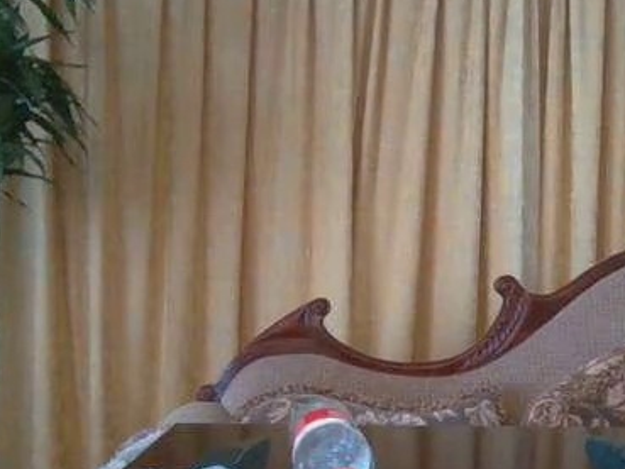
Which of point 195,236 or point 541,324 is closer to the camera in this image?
point 541,324

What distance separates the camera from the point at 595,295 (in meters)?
1.888

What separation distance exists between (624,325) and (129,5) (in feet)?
6.626

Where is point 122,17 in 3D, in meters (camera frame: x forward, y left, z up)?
(2.561, 0.666, 0.769)

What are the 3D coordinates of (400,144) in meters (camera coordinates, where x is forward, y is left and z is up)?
(2.496, -0.332, 0.331)

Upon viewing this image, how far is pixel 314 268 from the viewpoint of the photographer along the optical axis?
248.9 cm

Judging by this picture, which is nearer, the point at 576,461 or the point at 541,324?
the point at 576,461

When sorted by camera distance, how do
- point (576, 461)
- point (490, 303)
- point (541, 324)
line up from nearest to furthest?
point (576, 461) < point (541, 324) < point (490, 303)

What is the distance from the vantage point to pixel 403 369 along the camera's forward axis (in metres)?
1.905

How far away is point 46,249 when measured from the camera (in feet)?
8.261

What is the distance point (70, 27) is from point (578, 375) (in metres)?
2.087

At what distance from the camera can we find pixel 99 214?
99.37 inches

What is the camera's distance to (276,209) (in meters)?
2.512

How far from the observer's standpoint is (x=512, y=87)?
2.441 m

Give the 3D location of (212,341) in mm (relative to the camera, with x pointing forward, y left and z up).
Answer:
(2501, 362, -397)

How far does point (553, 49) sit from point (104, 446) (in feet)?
7.231

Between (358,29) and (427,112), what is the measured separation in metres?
0.393

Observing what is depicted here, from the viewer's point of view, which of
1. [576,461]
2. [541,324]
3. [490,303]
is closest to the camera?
[576,461]

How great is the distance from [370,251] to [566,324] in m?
0.837

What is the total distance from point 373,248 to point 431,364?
67.5cm

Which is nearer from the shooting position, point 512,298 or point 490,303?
point 512,298

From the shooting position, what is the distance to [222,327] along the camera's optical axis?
2490 mm

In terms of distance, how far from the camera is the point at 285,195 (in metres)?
2.512
